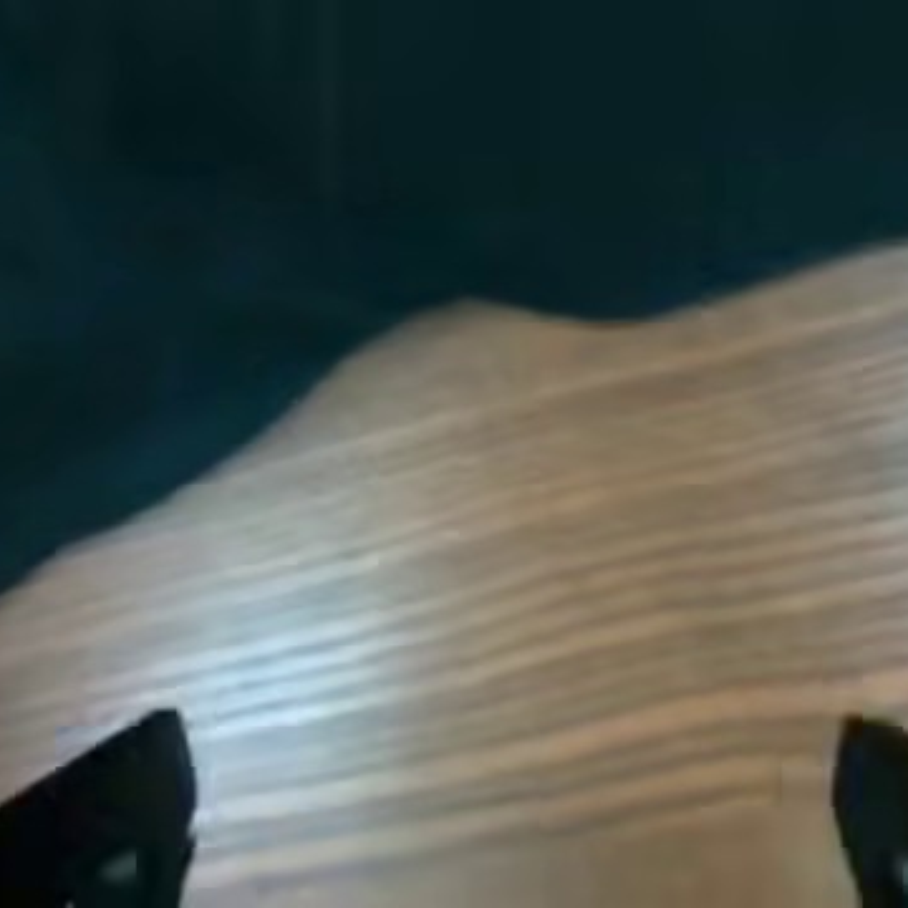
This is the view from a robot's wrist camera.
Q1. State the distance between the gripper fingertips and the garment near <104, 203>.
A1. About 6.8 inches.

